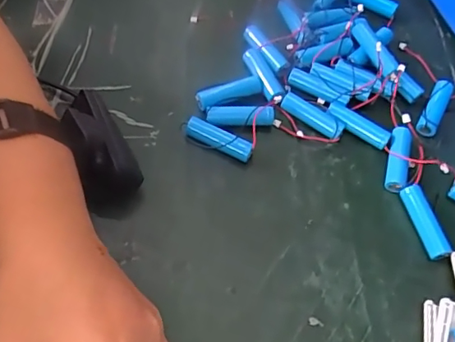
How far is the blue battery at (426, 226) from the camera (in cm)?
33.0
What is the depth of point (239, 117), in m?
0.35
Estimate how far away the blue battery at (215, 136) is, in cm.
35.2
